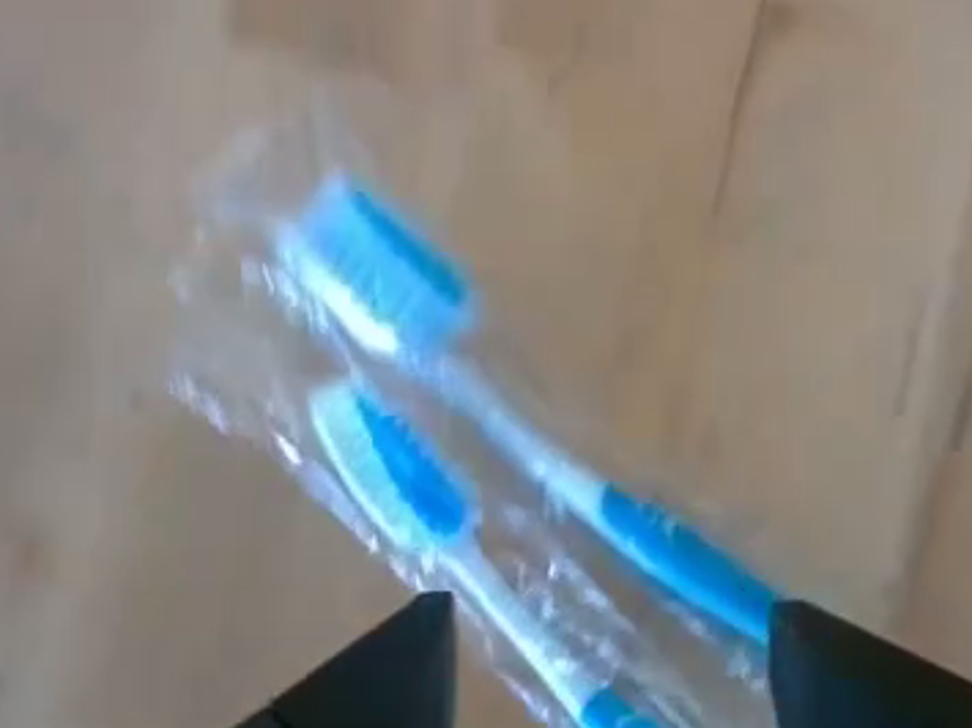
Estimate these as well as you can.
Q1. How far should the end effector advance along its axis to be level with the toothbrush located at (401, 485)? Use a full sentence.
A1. Ignoring sideways offset, the toothbrush located at (401, 485) is ahead of the fingertips along the tool axis by 5.7 centimeters.

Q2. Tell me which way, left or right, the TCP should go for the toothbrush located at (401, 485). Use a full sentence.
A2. The toothbrush located at (401, 485) lies to the gripper's left.

